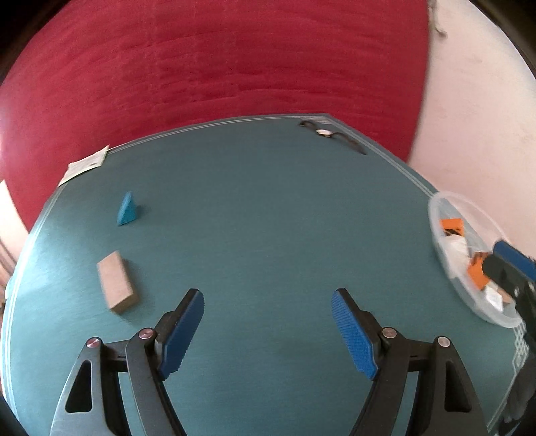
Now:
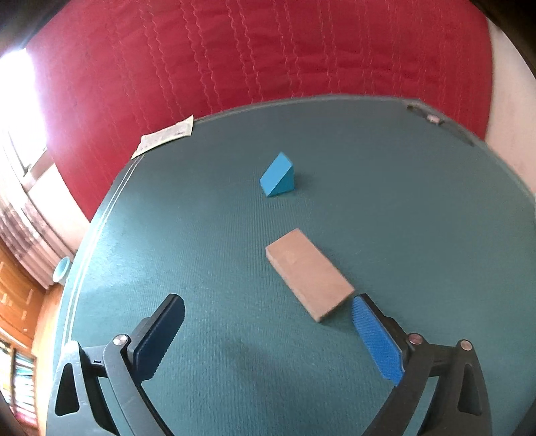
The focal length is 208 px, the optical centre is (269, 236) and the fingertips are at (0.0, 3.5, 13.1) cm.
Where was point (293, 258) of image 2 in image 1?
[106, 271]
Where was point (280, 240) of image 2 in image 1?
[104, 259]
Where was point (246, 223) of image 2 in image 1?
[100, 246]
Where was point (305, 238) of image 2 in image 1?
[117, 258]
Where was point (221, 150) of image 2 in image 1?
[111, 184]
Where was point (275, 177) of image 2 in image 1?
[122, 211]
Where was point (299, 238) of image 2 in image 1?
[113, 258]
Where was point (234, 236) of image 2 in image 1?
[92, 256]
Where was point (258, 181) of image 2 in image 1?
[117, 212]
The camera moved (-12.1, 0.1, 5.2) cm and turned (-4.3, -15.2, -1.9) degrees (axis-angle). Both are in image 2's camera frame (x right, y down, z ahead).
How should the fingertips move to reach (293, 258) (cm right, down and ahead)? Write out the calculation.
In image 1: (106, 271)
Lens distortion: too large to triangulate
Depth ≈ 13.0 cm
Right of the camera = (x - centre x) × depth / focal length = (293 - 269) × 13.0 / 208 = 1.5 cm
Down from the camera = (y - centre y) × depth / focal length = (258 - 236) × 13.0 / 208 = 1.4 cm
From the fingertips = (right, down, depth) - fingertips = (1.5, 1.4, 13.0) - (0.0, 3.5, 13.1) = (1.5, -2.1, -0.1) cm
Is that point where the fingertips would close? no
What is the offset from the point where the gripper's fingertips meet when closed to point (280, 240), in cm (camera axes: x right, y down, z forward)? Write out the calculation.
In image 1: (104, 259)
Lens distortion: too large to triangulate
Depth ≈ 13.9 cm
Right of the camera = (x - centre x) × depth / focal length = (280 - 269) × 13.9 / 208 = 0.7 cm
Down from the camera = (y - centre y) × depth / focal length = (240 - 236) × 13.9 / 208 = 0.3 cm
From the fingertips = (right, down, depth) - fingertips = (0.7, 0.3, 13.9) - (0.0, 3.5, 13.1) = (0.7, -3.2, 0.8) cm
Is that point where the fingertips would close? no
